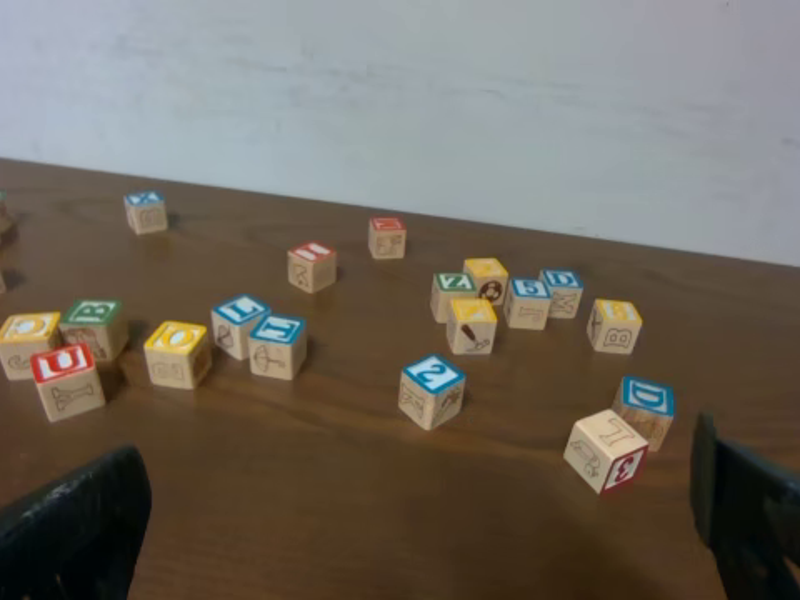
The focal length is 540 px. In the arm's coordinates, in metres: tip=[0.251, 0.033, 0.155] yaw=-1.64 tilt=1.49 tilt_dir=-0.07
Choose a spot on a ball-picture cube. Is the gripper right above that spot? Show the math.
Ball-picture cube: at (277, 335)
Going straight down, the gripper lands: below the picture
Error right in the picture ≈ -0.085 m
Error up in the picture ≈ 0.230 m
Picture right, in the arm's axes = (cos(yaw), sin(yaw)) = (cos(-1.64), sin(-1.64)) = (-0.069, -0.998)
Picture up, in the arm's axes = (-sin(yaw), cos(yaw)) = (0.998, -0.069)
Move = error right × picture right + error up × picture up = -0.085 × (-0.069, -0.998) + 0.230 × (0.998, -0.069) = (0.235, 0.069) m
Goal = tip + move = (0.251, 0.033) + (0.235, 0.069) = (0.486, 0.102) m
Length of the move = √(0.235² + 0.069²) = 0.245 m
Lined up (within 0.02 m)? 0.245 ≥ 0.02, so no
